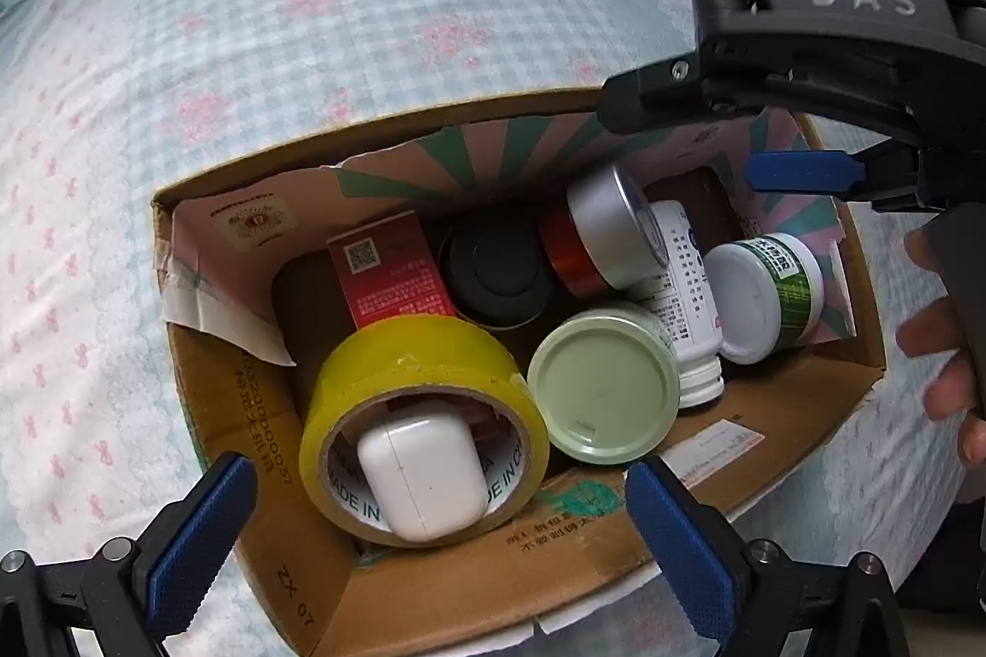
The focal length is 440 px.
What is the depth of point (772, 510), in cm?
23.0
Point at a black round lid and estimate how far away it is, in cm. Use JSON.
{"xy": [493, 275], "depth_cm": 18.5}
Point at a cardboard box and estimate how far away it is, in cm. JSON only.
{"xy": [443, 610], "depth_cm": 13.3}
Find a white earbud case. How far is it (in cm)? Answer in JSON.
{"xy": [426, 478], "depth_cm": 15.7}
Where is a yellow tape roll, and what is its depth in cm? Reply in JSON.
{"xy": [422, 364], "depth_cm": 14.2}
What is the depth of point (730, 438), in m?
0.171
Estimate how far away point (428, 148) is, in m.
0.149
